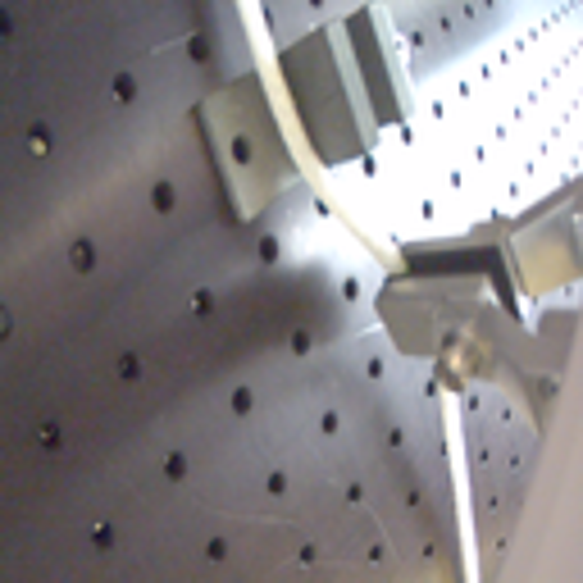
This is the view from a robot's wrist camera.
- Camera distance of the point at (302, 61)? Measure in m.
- 0.132 m
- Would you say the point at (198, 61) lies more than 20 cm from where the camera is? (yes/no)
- no
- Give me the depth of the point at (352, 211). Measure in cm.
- 14.0 cm
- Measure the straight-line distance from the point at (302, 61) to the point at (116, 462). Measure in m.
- 0.099 m
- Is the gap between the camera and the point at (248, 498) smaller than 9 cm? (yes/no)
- no
